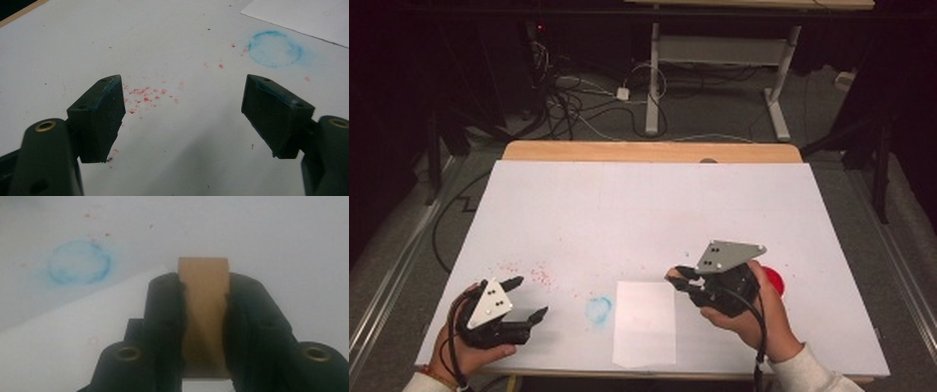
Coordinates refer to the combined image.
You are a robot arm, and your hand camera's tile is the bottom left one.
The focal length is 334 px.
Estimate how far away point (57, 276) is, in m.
0.253
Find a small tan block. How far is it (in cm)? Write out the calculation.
Location: (204, 309)
Endpoints: (204, 257), (204, 379)
Size in pixels = 379 − 257 = 122 px
True size ≈ 4.0 cm
Distance from the camera = focal length × true size ÷ size in pixels = 334 × 4.0 ÷ 122 = 11.0 cm
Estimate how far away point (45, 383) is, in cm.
20.7
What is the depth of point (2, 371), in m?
0.210
